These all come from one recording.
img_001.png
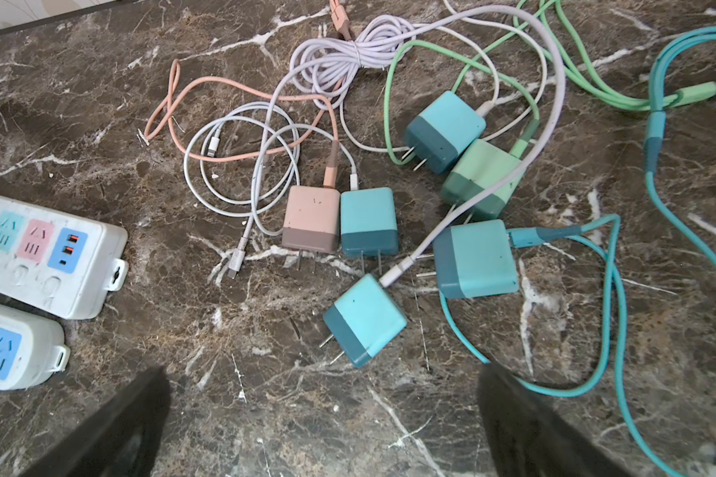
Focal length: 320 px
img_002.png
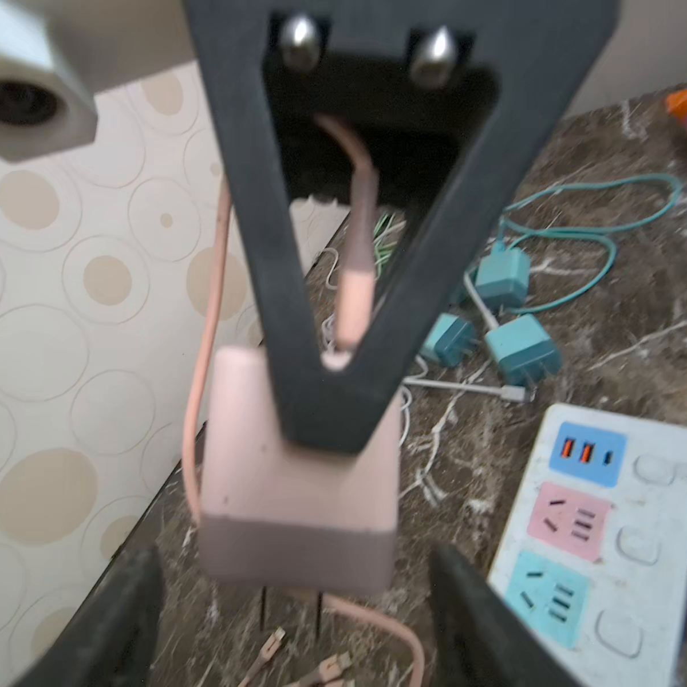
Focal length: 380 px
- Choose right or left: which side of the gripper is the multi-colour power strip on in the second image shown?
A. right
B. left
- A
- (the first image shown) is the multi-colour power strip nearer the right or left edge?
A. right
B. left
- B
